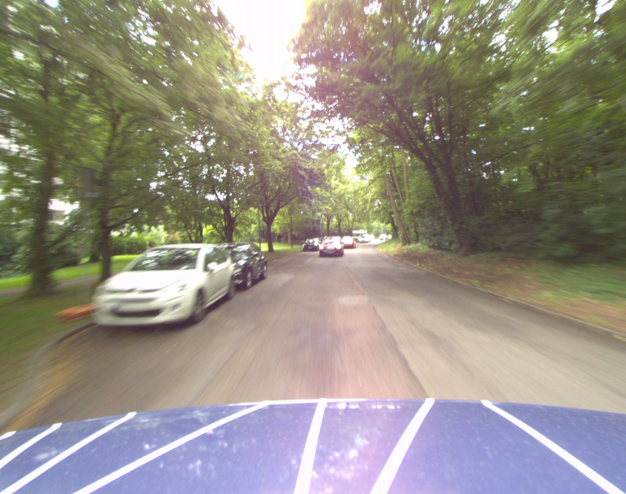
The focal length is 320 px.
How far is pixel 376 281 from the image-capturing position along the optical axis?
39.5ft

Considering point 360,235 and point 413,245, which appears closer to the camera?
point 413,245

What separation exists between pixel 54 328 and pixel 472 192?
1840cm

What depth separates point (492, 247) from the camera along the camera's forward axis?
529 inches

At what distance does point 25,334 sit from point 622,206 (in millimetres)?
12200

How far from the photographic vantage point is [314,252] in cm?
3403

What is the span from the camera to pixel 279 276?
14.7 meters

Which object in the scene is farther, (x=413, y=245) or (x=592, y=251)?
(x=413, y=245)

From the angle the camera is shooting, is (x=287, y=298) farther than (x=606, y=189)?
Yes

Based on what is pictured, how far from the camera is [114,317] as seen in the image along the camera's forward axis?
527 cm

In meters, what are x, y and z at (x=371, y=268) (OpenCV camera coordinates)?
(3.27, 1.16, 17.30)

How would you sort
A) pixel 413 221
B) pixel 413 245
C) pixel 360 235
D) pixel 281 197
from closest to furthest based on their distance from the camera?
pixel 413 221 → pixel 413 245 → pixel 281 197 → pixel 360 235

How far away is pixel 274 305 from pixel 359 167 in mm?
16069

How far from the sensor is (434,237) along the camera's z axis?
1912 cm

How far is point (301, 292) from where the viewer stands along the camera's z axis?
9.98m

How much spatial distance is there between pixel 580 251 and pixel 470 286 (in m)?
3.30

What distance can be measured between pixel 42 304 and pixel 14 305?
651 millimetres

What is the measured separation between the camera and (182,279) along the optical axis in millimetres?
6088

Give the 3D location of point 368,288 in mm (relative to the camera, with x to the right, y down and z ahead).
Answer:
(1876, 1384, 10585)

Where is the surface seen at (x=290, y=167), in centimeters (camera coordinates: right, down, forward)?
(-132, -498, 1978)

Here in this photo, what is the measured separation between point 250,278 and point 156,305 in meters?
5.28

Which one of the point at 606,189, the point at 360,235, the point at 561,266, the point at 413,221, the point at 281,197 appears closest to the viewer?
the point at 606,189

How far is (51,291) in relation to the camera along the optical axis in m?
9.94
